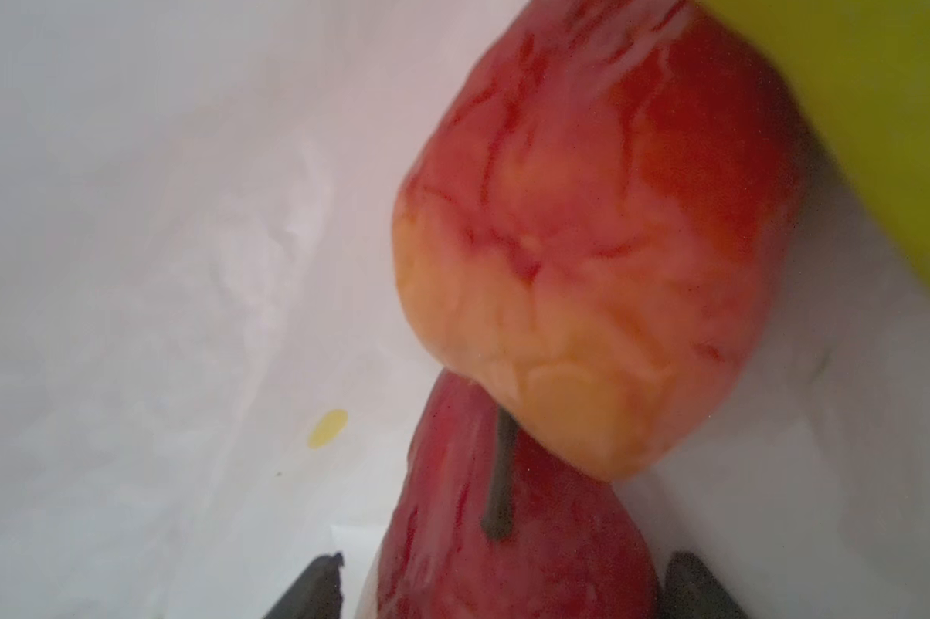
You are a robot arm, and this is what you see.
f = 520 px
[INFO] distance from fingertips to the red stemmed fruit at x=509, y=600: 1.2 inches
